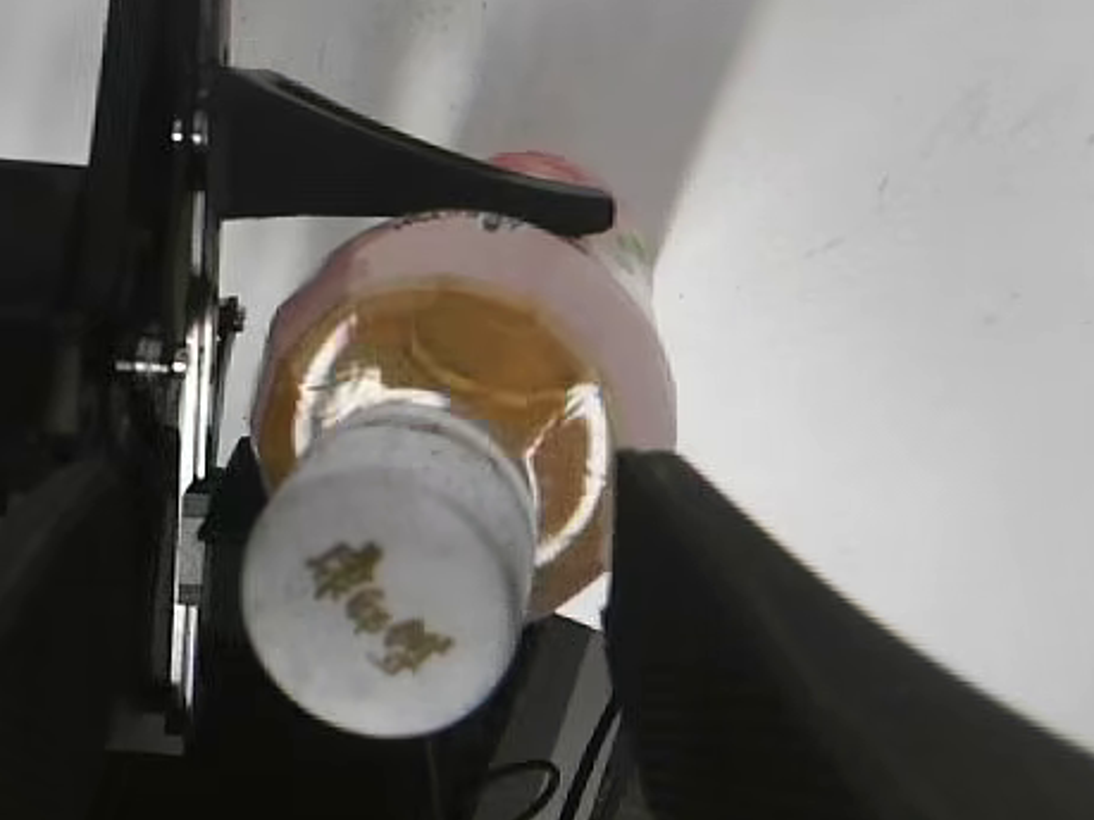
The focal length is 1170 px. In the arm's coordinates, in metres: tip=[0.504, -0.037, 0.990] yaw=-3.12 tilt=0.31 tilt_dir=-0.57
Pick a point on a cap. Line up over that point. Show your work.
Cap: at (389, 578)
Where the gripper would land: (368, 545)
Offset right in the picture ≈ 0.005 m
Offset up in the picture ≈ 0.001 m
Picture right, in the arm's axes = (cos(yaw), sin(yaw)) = (cos(-3.12), sin(-3.12)) = (-1.000, -0.022)
Picture up, in the arm's axes = (-sin(yaw), cos(yaw)) = (0.022, -1.000)
Move = offset right × picture right + offset up × picture up = 0.005 × (-1.000, -0.022) + 0.001 × (0.022, -1.000) = (-0.005, -0.001) m
New position = tip + move = (0.504, -0.037) + (-0.005, -0.001) = (0.499, -0.038) m
Length of the move = √((-0.005)² + (-0.001)²) = 0.005 m
Lined up before the move (within 0.02 m)? 0.005 < 0.02, so yes
